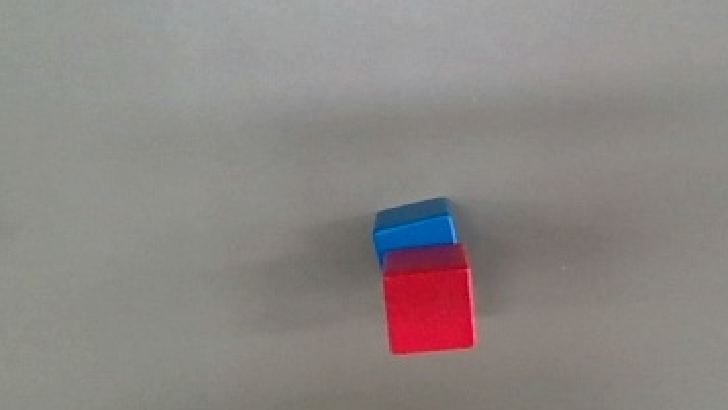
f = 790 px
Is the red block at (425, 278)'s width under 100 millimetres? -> Yes.
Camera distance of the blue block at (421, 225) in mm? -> 488
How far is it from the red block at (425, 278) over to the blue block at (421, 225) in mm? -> 53
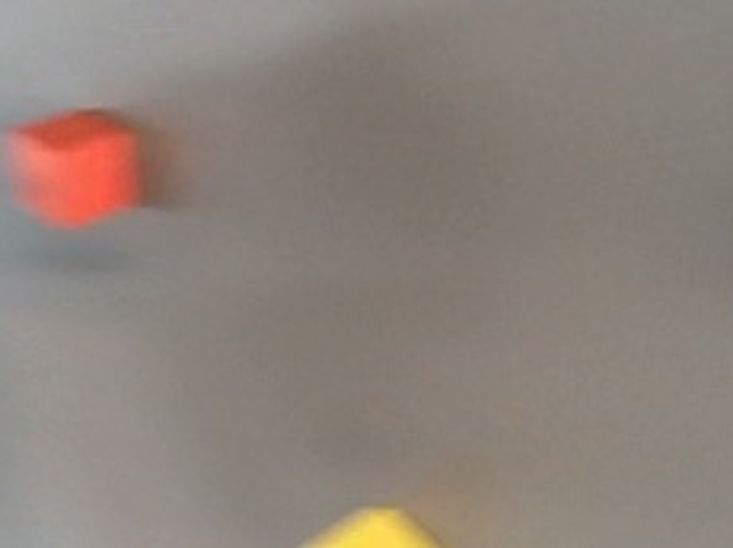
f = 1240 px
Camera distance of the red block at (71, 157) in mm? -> 713
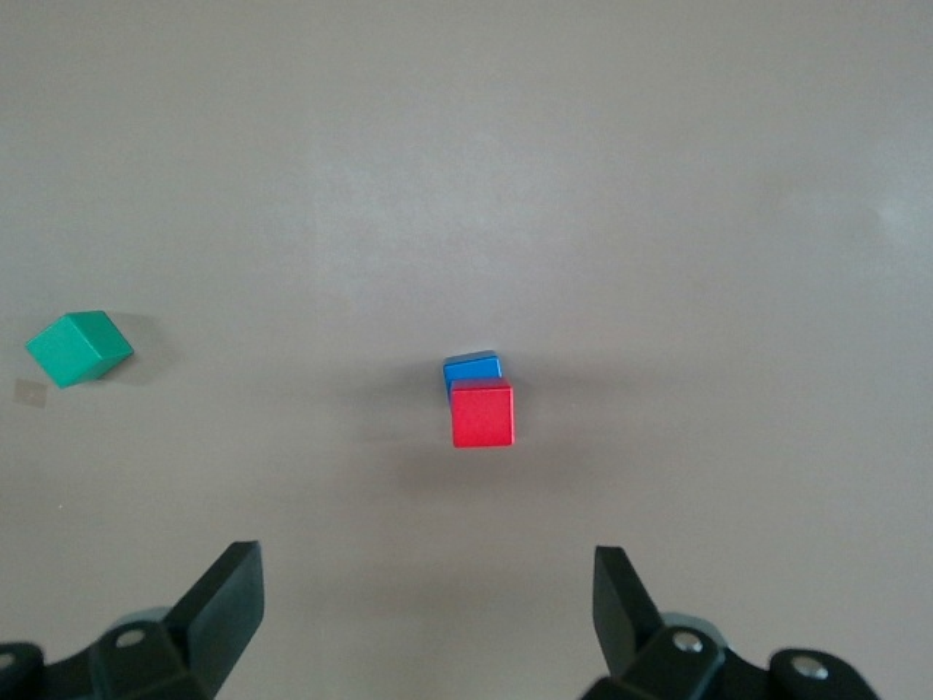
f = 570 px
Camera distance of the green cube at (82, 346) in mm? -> 486
